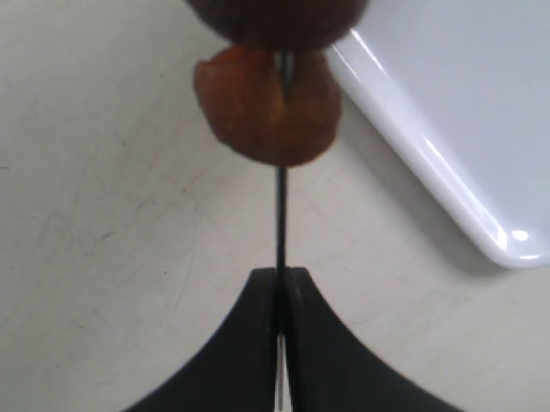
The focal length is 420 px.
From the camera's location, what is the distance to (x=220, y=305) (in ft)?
0.619

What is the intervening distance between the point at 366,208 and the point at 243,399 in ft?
0.439

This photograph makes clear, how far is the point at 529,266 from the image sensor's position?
19.5cm

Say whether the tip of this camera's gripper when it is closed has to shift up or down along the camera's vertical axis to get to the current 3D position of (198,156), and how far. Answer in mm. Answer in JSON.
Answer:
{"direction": "up", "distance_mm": 44}

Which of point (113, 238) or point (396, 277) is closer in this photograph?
point (113, 238)

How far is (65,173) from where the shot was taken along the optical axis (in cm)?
16.2

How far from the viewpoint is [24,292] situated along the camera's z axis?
17.4 centimetres

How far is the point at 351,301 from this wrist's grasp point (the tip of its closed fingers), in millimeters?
89

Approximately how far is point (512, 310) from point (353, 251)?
9.2cm

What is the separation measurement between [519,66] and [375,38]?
0.205 ft

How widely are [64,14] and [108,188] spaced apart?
63 millimetres

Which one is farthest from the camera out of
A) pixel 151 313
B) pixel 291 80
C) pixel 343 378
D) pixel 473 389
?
pixel 473 389

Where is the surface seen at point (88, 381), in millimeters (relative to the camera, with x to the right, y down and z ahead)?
(-82, 87, 190)

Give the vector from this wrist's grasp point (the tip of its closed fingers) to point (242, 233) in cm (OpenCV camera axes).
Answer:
(-1.5, -1.2, 6.0)

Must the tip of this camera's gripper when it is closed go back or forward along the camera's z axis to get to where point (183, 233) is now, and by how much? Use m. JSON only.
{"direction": "forward", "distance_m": 0.057}

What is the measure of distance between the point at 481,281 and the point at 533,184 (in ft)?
0.168

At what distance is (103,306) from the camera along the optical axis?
181 millimetres

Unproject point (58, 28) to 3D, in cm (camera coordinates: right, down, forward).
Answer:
(-7.4, -5.5, 14.8)

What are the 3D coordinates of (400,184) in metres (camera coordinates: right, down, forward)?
(0.055, -0.001, 0.184)

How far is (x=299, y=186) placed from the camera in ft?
0.582

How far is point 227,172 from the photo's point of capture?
17.1 cm

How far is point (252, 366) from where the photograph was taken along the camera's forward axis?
7.1 centimetres

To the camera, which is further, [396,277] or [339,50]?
[396,277]

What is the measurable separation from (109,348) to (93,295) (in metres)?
0.027

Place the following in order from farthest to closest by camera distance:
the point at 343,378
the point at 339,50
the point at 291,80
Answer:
the point at 339,50 → the point at 291,80 → the point at 343,378

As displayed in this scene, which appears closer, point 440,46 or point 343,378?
point 343,378

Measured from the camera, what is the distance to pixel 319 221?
184mm
